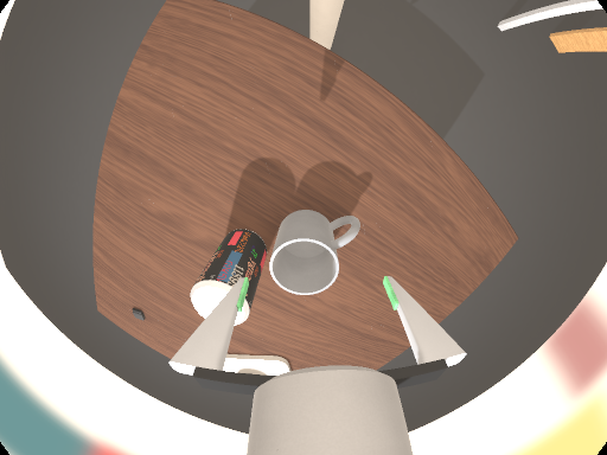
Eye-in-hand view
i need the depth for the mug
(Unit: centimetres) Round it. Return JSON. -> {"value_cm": 32}
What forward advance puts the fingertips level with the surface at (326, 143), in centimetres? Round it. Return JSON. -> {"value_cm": 16}
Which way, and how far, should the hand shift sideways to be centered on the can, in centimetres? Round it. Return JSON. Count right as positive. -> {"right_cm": -9}
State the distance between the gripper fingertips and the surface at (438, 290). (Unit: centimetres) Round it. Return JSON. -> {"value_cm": 31}
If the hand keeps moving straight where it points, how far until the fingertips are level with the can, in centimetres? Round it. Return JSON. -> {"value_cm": 6}
